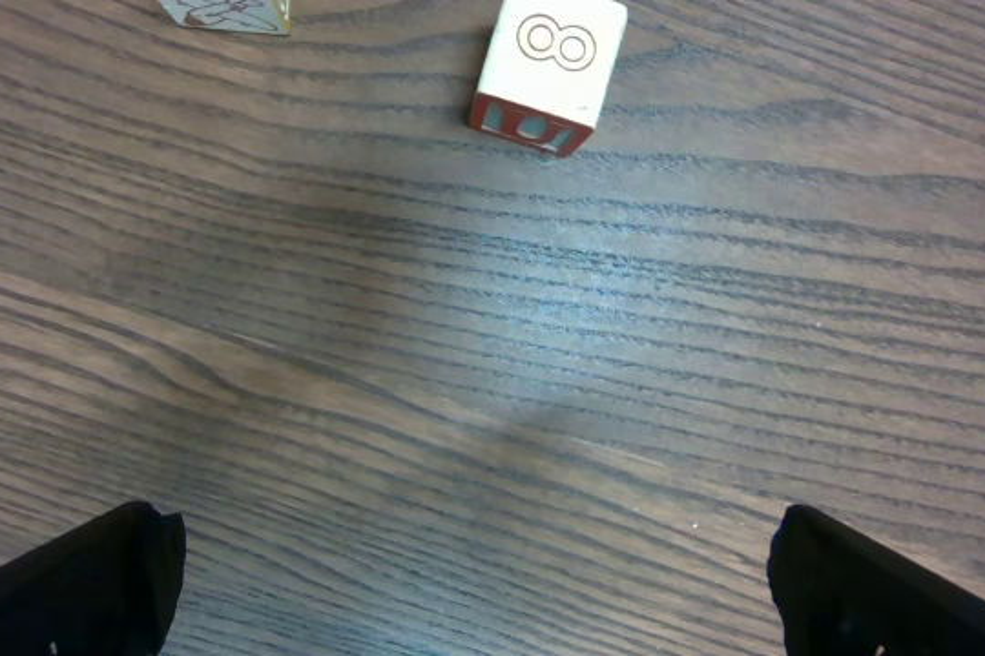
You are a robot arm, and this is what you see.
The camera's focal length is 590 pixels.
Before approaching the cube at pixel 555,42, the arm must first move 25mm to the right and 72mm up.
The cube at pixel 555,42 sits 142mm from the camera.
